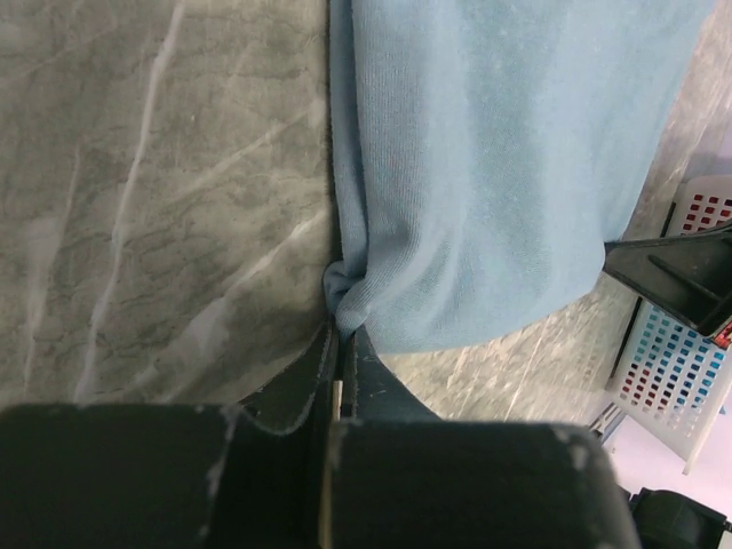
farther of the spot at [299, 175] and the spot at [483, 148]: The spot at [483, 148].
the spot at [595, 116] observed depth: 23.7 centimeters.
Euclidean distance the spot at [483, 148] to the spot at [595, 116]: 10.8 centimeters.
